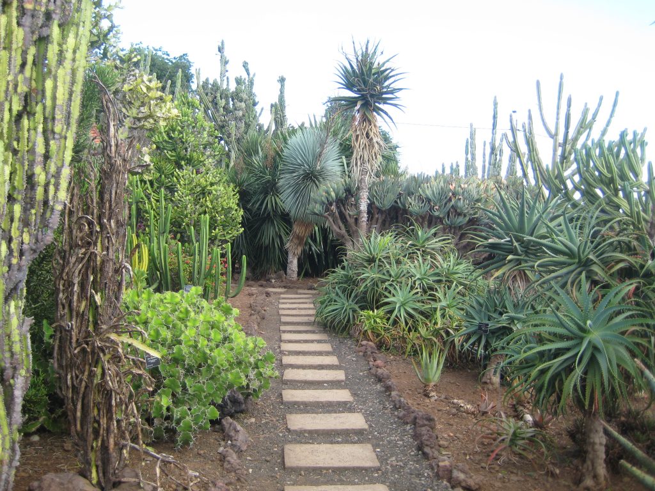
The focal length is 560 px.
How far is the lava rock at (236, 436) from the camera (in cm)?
438.3
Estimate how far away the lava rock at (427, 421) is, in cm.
466.8
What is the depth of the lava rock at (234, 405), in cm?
477.7
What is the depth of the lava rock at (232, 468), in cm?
389.5
